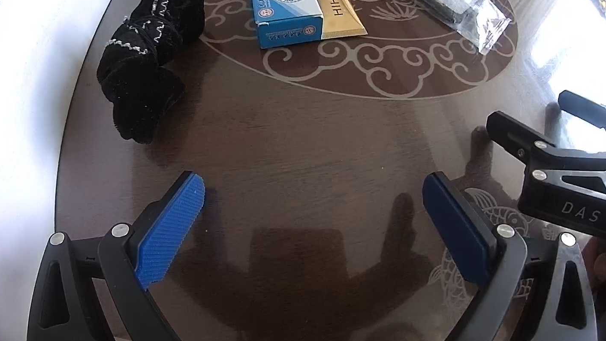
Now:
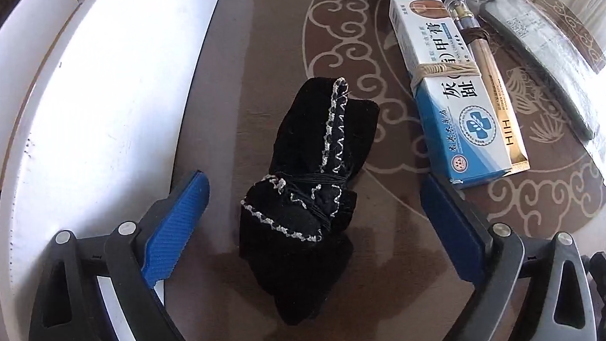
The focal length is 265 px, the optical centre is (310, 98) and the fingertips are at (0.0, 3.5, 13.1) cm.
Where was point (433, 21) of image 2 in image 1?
out of view
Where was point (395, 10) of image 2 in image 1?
out of view
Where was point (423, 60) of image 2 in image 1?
out of view
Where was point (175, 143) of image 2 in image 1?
[83, 54]
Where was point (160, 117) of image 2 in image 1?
[74, 30]
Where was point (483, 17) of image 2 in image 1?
out of view
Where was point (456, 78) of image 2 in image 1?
out of view
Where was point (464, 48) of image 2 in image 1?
out of view
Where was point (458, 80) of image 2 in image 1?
out of view
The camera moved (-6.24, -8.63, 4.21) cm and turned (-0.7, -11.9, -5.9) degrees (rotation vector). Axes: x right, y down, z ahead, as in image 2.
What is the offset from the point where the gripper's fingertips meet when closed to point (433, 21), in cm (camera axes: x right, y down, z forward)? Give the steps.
Match in image 1: out of view, so can't triangulate
Estimated depth ≈ 16.6 cm
Right of the camera ≈ 8.6 cm
Down from the camera ≈ -5.4 cm
From the fingertips = (right, down, depth) − fingertips = (8.6, -5.4, 16.6) − (0.0, 3.5, 13.1) = (8.6, -8.9, 3.5) cm
Is that point where the fingertips would close? no
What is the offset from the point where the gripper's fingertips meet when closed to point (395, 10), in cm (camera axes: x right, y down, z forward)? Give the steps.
Match in image 1: out of view, so can't triangulate
Estimated depth ≈ 17.9 cm
Right of the camera ≈ 6.2 cm
Down from the camera ≈ -6.4 cm
From the fingertips = (right, down, depth) − fingertips = (6.2, -6.4, 17.9) − (0.0, 3.5, 13.1) = (6.2, -9.9, 4.8) cm
Is that point where the fingertips would close? no
